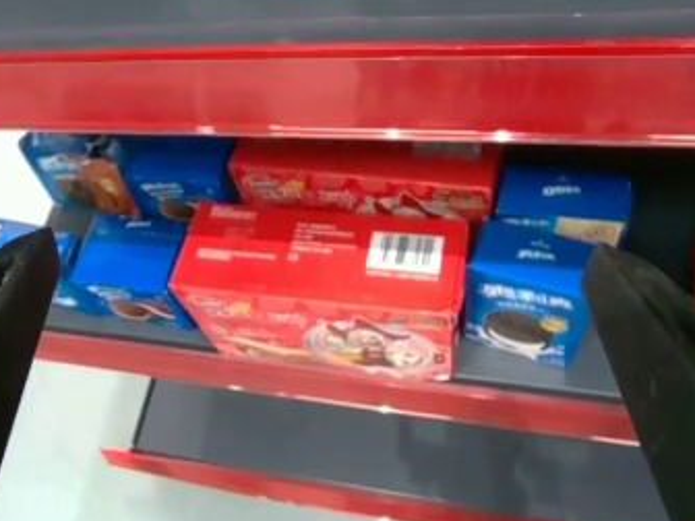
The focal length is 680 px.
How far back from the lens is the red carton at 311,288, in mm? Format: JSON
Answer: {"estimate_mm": 545}
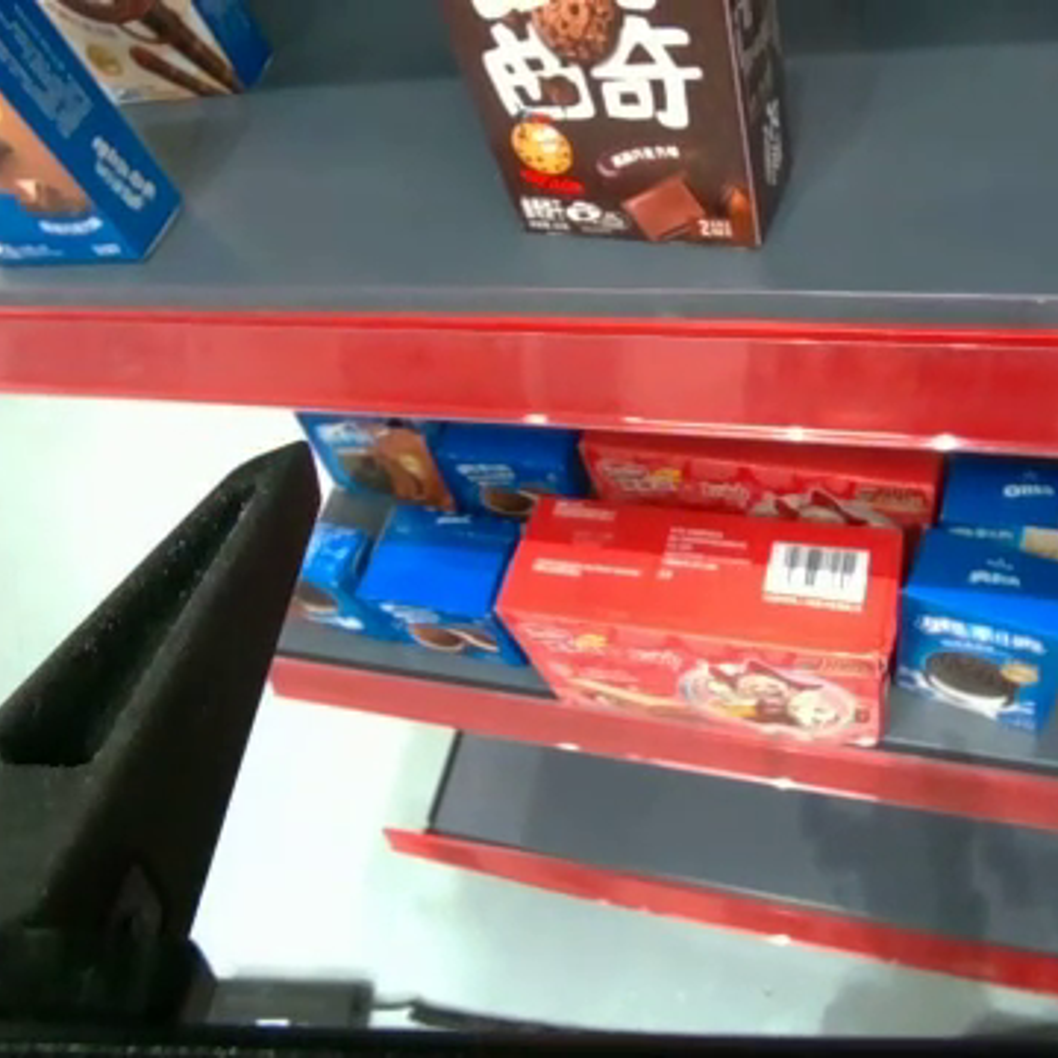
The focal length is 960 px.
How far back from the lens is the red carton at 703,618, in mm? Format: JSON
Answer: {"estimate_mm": 567}
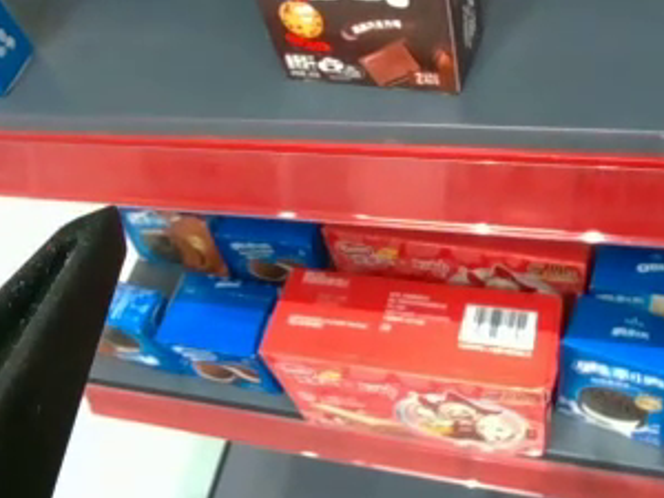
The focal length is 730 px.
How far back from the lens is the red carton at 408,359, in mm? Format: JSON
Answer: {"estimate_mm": 576}
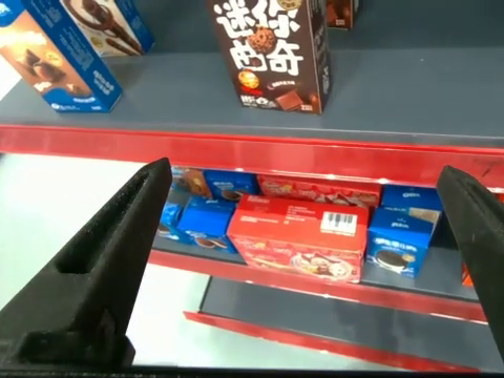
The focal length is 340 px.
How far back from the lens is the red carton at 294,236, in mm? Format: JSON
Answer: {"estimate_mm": 587}
